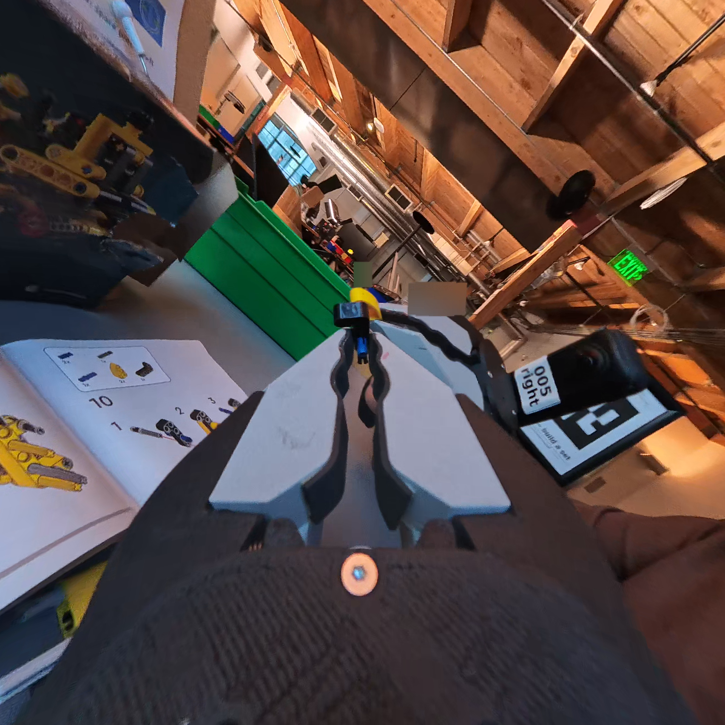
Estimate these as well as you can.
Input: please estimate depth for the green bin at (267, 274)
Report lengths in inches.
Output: 13.8
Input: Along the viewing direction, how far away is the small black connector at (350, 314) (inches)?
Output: 5.1
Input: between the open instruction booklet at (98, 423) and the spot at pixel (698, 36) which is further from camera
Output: spot at pixel (698, 36)
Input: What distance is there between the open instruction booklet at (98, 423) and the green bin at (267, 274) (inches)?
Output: 9.9
